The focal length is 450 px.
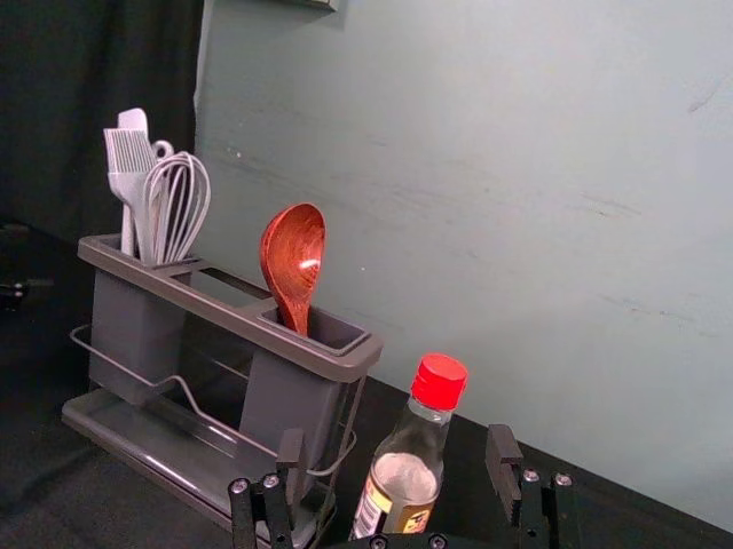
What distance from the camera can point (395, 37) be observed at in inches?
30.52

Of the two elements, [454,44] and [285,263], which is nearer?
[285,263]

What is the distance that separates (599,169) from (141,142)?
654 mm

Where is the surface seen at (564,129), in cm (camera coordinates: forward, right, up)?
(71.2, 31.5, 23.2)

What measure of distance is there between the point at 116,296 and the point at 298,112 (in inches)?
24.62

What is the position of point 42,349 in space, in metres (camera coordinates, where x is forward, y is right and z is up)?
(0.458, -0.331, -0.076)

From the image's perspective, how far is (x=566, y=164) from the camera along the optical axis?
0.720m

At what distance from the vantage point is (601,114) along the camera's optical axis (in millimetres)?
689

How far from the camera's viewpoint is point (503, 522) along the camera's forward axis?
1.319 ft

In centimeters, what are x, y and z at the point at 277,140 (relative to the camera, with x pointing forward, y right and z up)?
(89.5, -17.5, 27.0)

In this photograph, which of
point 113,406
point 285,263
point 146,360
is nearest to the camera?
point 285,263

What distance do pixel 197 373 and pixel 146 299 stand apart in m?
0.196

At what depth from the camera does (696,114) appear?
645 millimetres

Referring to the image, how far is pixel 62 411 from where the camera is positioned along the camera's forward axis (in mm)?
368

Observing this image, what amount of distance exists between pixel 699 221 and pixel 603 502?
46.1 cm

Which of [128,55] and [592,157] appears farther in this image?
[128,55]

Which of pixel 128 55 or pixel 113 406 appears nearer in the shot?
pixel 113 406

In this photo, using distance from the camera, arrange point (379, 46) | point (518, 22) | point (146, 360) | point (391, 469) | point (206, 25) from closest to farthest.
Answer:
1. point (391, 469)
2. point (146, 360)
3. point (518, 22)
4. point (379, 46)
5. point (206, 25)

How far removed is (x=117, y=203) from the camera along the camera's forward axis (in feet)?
3.037

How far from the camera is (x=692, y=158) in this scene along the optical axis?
0.657 metres

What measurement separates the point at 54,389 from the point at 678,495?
928 mm

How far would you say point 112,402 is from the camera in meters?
0.398

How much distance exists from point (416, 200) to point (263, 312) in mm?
571
